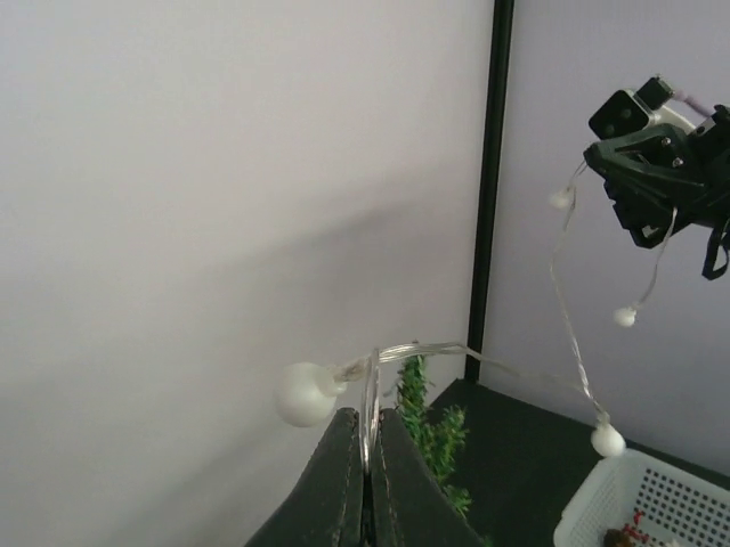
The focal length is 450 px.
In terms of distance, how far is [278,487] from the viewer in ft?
2.056

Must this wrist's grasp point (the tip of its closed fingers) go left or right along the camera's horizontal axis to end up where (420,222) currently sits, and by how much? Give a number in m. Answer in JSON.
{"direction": "right", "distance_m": 0.092}

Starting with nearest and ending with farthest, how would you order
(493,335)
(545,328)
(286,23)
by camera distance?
1. (286,23)
2. (545,328)
3. (493,335)

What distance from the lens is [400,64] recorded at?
636 millimetres

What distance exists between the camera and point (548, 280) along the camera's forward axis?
95.4cm

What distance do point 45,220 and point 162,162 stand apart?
104mm

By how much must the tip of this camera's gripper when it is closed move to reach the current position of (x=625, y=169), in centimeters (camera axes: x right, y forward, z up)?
(18.2, 21.7, 10.9)

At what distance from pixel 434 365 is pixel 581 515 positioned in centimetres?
41.1

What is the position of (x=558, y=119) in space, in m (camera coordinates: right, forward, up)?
(0.365, 0.848, 0.300)

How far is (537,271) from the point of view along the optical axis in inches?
37.85

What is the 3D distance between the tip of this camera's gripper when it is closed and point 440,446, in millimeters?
217

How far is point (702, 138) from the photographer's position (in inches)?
12.91

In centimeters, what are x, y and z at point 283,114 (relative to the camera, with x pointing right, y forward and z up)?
(-9.1, 48.7, 17.7)

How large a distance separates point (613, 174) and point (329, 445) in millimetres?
323

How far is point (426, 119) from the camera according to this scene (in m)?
0.720

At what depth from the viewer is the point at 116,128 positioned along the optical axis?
0.357 m

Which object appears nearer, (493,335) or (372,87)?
(372,87)

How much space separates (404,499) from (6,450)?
418mm

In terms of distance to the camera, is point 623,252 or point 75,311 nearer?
point 75,311

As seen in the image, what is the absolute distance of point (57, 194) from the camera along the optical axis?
1.097ft

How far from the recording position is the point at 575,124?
2.732 feet

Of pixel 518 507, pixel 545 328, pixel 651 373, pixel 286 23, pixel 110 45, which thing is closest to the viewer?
pixel 110 45

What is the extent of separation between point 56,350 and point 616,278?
2.953 feet

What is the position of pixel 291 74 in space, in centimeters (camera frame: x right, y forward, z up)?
(-8.2, 48.4, 21.9)

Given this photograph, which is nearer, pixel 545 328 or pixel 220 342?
pixel 220 342

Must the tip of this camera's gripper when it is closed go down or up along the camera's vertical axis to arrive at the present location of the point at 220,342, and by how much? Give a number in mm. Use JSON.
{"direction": "down", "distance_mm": 39}

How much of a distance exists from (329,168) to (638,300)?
665 millimetres
